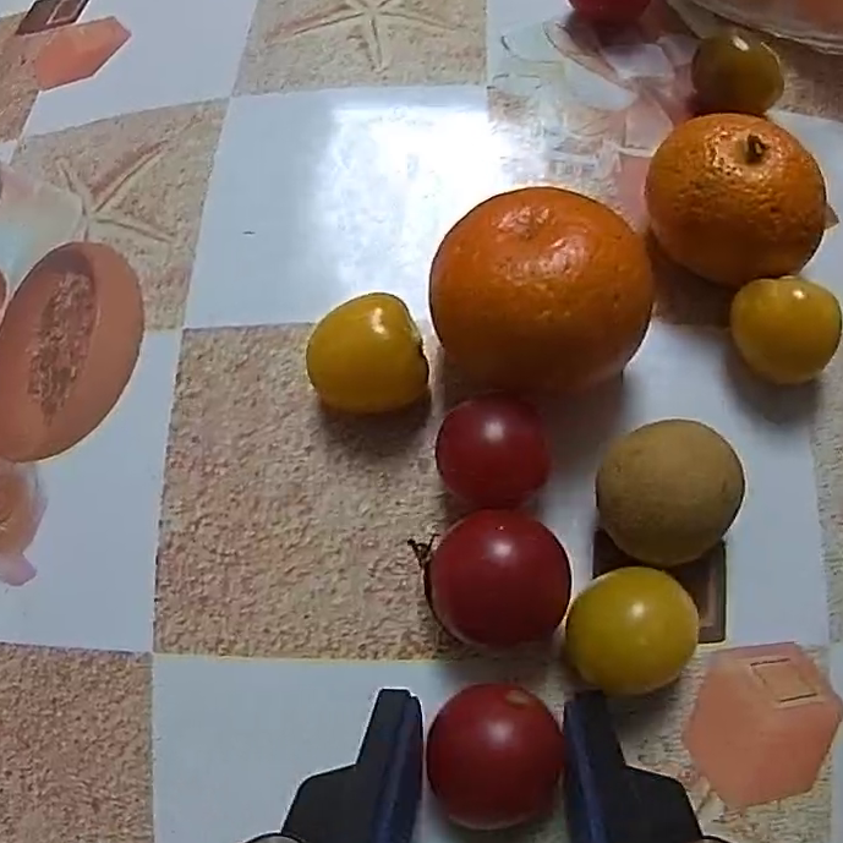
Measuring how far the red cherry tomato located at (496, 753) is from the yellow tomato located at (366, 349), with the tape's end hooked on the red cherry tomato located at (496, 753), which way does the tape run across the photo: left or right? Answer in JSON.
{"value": "left"}

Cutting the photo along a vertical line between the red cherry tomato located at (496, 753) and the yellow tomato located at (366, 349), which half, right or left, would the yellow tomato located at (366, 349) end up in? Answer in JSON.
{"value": "left"}

